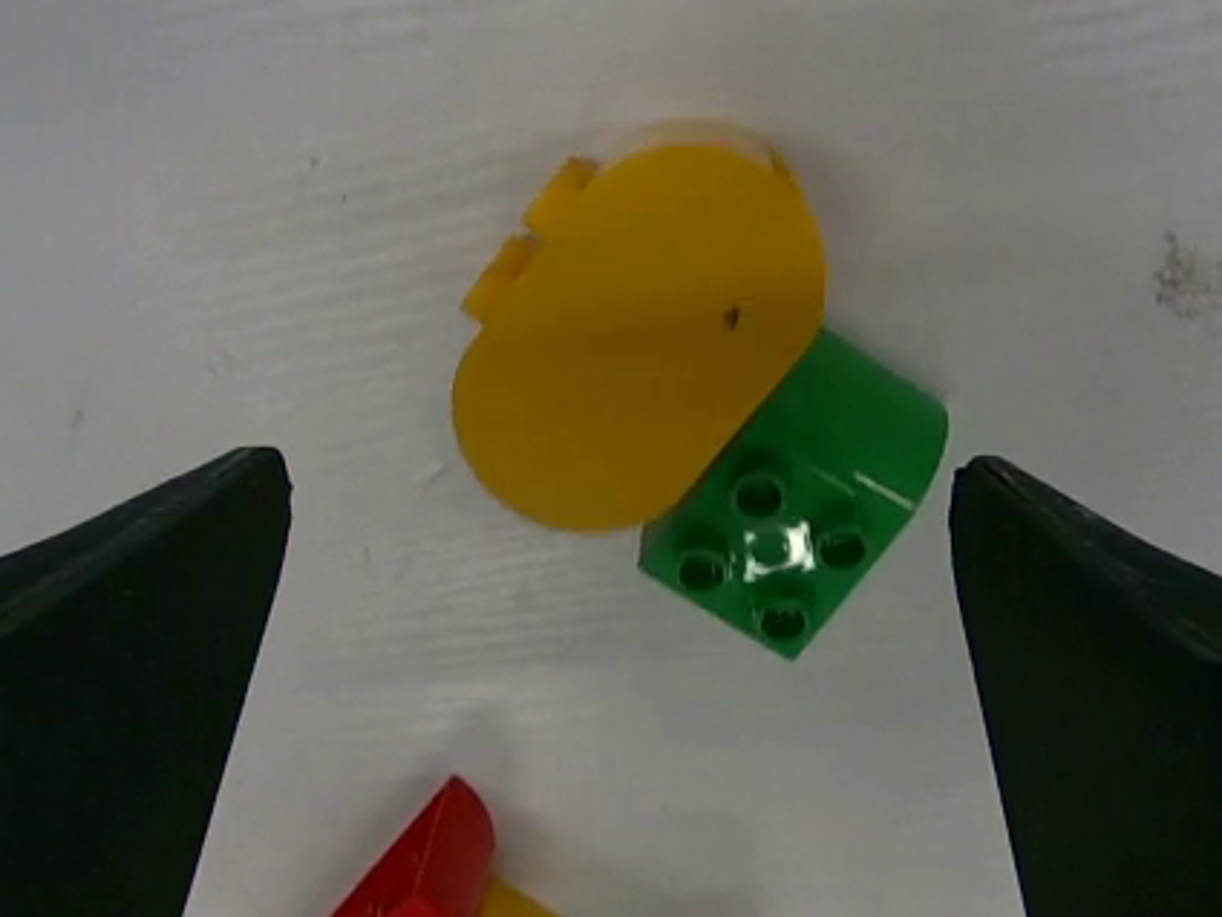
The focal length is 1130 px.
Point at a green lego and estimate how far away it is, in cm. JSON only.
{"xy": [808, 497], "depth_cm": 17.6}
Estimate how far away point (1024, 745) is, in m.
0.118
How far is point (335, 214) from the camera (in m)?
0.187
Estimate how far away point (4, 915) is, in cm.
8.6
